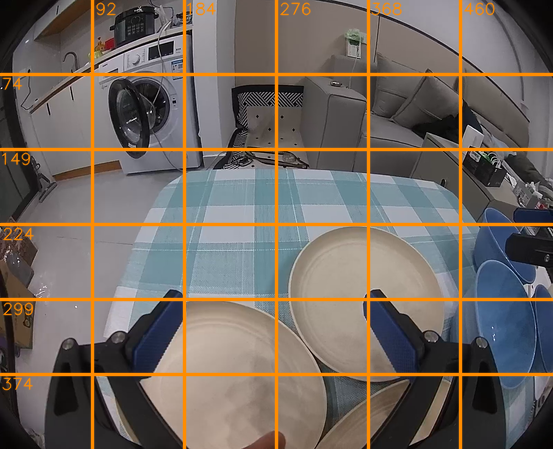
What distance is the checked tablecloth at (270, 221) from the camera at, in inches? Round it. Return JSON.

{"result_in": 12}

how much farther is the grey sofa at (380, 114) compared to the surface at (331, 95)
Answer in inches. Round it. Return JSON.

{"result_in": 17}

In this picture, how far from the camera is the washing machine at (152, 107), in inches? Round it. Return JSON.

{"result_in": 33}

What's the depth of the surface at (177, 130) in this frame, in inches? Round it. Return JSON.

{"result_in": 41}

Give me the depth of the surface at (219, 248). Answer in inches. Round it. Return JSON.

{"result_in": 11}

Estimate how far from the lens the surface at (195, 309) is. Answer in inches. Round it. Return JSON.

{"result_in": 7}

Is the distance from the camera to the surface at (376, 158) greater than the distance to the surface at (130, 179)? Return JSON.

{"result": false}

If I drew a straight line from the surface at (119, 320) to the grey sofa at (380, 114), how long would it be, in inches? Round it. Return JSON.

{"result_in": 63}

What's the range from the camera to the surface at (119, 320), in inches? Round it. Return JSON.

{"result_in": 7}

